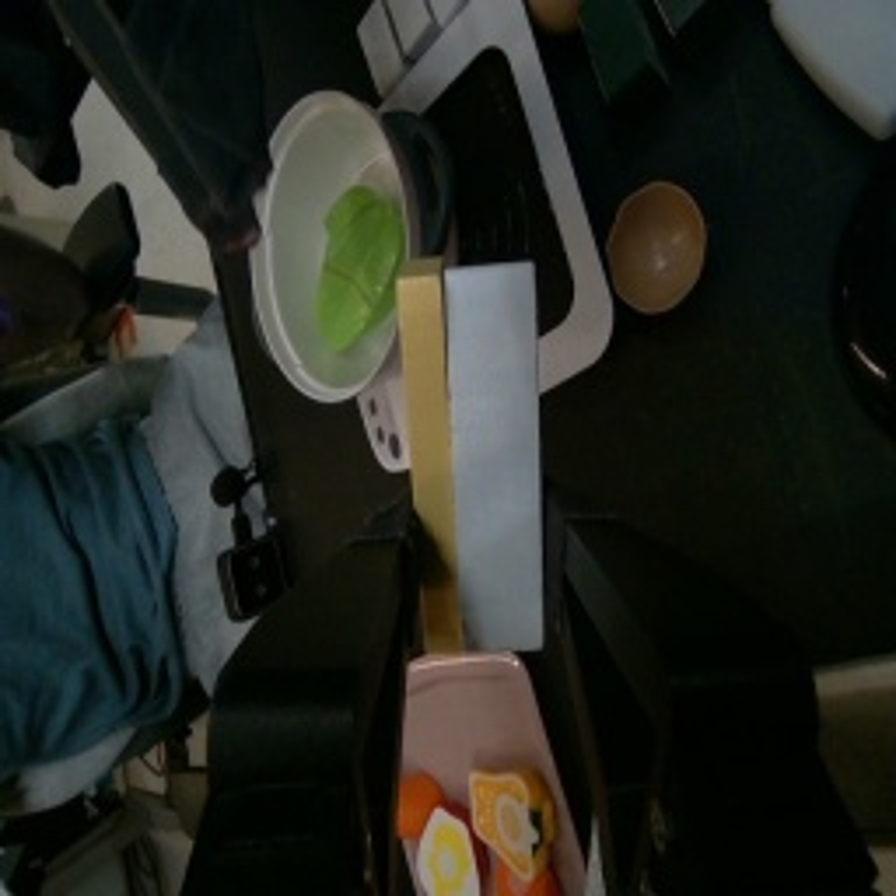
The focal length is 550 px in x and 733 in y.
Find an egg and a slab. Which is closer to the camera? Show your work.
Egg: pixel (656, 250), depth: about 25.6 cm
Slab: pixel (474, 439), depth: about 12.2 cm
Comparison: 12.2 < 25.6
Closer to the camera: slab
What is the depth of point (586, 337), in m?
0.265
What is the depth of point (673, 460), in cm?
27.8
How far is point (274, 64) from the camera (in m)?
0.394
